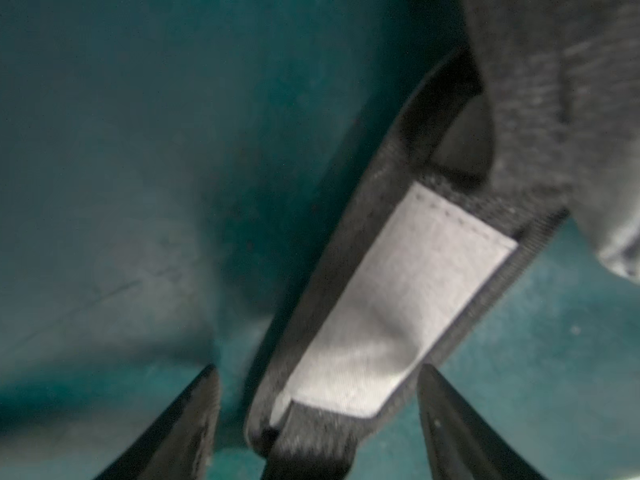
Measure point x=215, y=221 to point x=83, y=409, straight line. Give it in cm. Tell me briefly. roughly 9.2 centimeters
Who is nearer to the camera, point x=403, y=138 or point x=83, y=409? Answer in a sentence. Point x=403, y=138 is nearer.
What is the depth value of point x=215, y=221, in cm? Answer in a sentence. It's 7.2 centimeters away.
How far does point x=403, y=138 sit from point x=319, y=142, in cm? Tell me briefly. Approximately 2.1 centimeters.
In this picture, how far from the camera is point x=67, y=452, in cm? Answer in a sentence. I'd estimate 11.1 centimeters.
